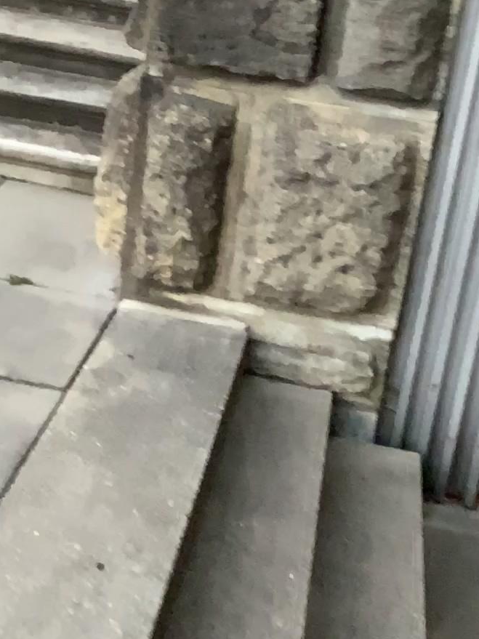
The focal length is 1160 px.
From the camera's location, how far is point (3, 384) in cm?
298

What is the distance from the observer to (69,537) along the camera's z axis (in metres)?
2.44

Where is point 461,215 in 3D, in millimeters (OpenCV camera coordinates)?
(653, -304, 3376)

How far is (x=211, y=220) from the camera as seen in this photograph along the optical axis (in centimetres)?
334

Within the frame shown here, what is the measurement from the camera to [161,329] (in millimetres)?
3401

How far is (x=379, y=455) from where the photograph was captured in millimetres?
3512

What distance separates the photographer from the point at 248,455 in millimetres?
3108

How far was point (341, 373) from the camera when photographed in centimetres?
354

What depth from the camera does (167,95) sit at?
325cm

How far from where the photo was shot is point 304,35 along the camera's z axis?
3103 mm

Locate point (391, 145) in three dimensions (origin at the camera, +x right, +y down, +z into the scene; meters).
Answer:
(0.42, -0.48, 3.17)
